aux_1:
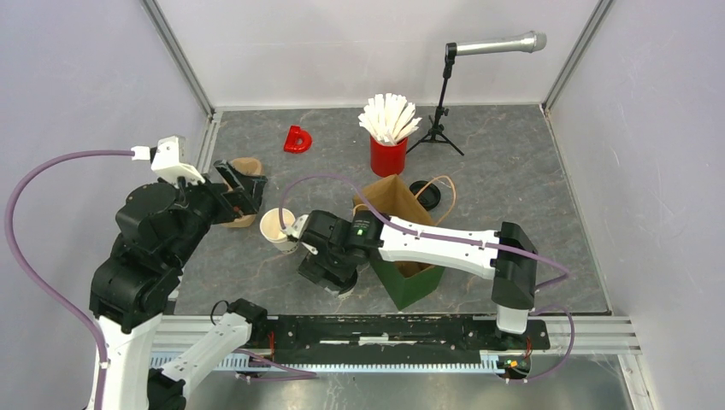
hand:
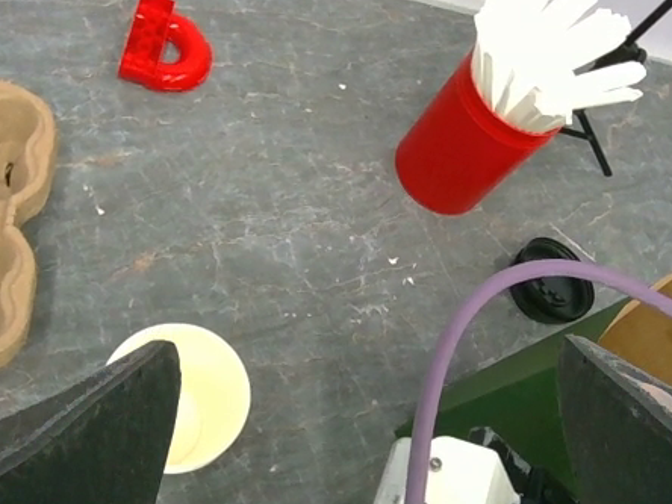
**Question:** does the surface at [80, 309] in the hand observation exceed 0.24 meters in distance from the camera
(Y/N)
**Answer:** Y

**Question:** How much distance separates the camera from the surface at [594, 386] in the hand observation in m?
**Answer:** 0.119

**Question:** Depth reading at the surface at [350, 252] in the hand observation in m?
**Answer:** 0.624

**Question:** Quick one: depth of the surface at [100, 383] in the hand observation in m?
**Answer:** 0.115

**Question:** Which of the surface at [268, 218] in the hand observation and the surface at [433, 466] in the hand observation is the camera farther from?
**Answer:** surface at [268, 218] in the hand observation

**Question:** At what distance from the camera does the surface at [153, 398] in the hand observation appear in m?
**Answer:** 0.133

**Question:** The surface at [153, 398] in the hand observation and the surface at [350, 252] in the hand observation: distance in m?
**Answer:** 0.495

